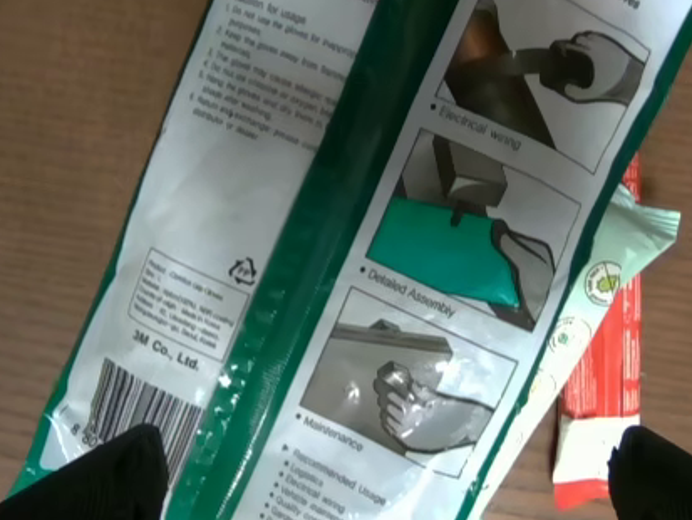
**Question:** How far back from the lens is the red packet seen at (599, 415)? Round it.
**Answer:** 7 inches

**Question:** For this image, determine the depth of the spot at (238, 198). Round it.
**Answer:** 6 inches

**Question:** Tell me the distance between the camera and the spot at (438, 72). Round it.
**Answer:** 6 inches

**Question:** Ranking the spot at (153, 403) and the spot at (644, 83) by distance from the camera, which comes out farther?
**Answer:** the spot at (153, 403)

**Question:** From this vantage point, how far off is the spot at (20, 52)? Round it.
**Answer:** 7 inches

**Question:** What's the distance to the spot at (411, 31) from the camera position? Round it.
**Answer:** 6 inches

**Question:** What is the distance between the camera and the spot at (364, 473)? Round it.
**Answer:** 6 inches

